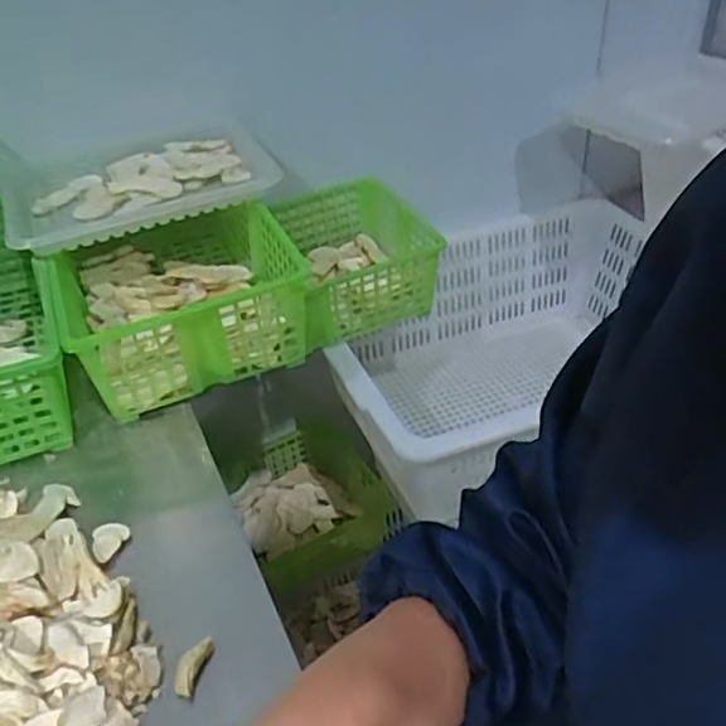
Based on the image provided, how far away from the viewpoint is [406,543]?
376mm

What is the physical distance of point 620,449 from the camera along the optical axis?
0.254 meters

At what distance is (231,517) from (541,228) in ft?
2.508

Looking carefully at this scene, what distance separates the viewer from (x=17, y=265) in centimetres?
87.8

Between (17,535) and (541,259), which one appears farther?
(541,259)

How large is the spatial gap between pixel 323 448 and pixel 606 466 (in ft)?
3.228

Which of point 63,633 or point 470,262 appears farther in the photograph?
point 470,262

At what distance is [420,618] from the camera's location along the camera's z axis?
0.358 meters

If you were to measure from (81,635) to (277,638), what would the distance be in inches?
5.03

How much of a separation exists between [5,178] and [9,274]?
0.113 meters

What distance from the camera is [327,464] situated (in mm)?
1228

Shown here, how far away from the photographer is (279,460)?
1193 mm

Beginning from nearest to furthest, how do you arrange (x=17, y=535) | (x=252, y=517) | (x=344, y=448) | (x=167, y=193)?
1. (x=17, y=535)
2. (x=167, y=193)
3. (x=252, y=517)
4. (x=344, y=448)

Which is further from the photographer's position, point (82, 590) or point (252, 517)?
point (252, 517)

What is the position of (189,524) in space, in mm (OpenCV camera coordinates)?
(-138, 129, 578)

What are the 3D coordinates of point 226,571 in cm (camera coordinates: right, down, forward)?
(-10.1, 15.4, 53.6)

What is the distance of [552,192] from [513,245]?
0.331ft

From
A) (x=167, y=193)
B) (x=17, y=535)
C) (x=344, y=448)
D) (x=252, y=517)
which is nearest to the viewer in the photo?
(x=17, y=535)

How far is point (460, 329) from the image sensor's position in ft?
3.847

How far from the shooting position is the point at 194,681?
1.507 ft

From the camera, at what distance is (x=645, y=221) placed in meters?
1.119

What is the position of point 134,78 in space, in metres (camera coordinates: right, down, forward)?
(-0.171, -0.213, 0.545)

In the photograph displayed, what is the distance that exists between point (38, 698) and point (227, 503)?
0.683 ft
